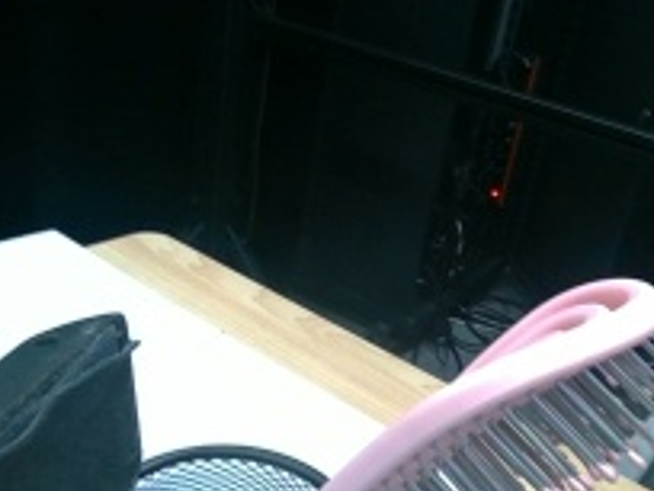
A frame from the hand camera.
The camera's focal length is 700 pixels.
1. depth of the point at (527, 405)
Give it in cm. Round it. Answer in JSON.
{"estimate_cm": 12}
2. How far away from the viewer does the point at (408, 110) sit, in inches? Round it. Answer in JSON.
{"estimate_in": 60}
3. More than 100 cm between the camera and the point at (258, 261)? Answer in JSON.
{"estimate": true}
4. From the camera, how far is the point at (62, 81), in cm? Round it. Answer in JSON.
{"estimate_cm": 126}
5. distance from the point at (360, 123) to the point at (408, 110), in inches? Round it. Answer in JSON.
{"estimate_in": 4}
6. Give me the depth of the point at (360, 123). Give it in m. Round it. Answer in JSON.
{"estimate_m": 1.55}
